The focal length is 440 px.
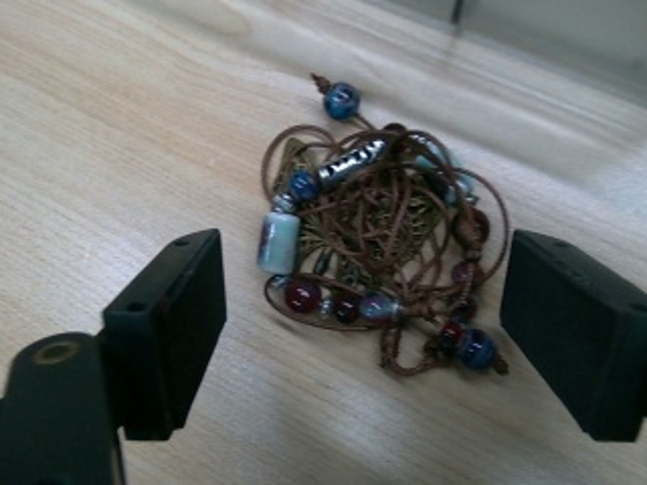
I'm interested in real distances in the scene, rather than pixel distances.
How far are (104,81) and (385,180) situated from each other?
0.094 metres

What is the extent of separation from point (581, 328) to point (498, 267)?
44 mm

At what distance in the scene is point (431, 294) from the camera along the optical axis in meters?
0.113

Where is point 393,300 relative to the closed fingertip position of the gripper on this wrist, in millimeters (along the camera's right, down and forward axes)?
(8, 8, 1)

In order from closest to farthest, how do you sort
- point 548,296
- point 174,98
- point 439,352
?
point 548,296, point 439,352, point 174,98

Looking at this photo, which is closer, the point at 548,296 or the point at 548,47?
the point at 548,296

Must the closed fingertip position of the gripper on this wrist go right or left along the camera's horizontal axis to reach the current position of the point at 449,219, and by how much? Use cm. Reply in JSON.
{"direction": "right", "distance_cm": 2.3}

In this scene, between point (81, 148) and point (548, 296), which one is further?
point (81, 148)

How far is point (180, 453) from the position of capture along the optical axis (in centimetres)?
12.2

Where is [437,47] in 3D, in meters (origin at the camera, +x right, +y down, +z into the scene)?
(0.032, -0.055, 0.122)

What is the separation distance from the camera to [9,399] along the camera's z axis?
0.055m

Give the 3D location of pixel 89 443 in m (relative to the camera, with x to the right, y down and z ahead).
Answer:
(-0.026, 0.022, 0.048)

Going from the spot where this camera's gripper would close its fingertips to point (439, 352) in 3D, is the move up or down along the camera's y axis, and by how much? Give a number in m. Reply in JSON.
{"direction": "down", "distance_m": 0.022}

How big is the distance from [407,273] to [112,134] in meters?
0.098

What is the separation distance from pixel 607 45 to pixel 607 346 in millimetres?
90

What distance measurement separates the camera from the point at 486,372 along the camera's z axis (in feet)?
0.369

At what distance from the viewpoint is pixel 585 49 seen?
115mm

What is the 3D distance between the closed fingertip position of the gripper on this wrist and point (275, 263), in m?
0.022

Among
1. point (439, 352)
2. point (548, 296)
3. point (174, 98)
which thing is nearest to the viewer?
point (548, 296)

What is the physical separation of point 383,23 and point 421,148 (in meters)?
0.041

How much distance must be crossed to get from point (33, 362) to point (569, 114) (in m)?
0.129

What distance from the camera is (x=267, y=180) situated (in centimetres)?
12.6

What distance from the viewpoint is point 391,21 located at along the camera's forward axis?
0.409 feet

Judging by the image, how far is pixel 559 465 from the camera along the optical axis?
0.354 feet

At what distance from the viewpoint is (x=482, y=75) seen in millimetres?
119

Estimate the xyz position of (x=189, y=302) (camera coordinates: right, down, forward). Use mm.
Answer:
(-23, 10, 77)
